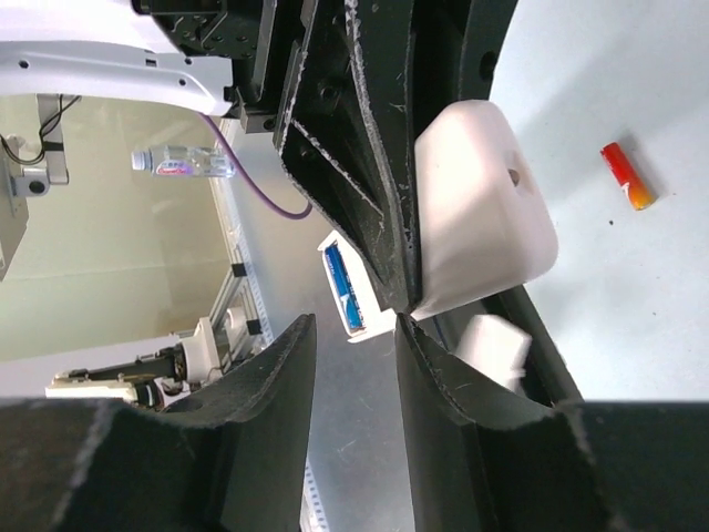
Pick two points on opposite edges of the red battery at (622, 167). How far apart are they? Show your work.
Actual size ≈ 4.3 cm
Endpoints: (607, 144), (646, 206)
Apparent size = √((646 - 607)² + (206 - 144)²) = 73 px
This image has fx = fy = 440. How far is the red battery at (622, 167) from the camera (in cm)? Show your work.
Distance = focal length · actual size / apparent size = 440 · 4.3 / 73 = 25.9 cm
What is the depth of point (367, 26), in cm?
11.9
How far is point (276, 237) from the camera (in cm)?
73.9
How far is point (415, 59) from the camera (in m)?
0.15
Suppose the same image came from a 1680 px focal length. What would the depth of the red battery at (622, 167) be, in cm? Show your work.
Distance = focal length · actual size / apparent size = 1680 · 4.3 / 73 = 99.0 cm
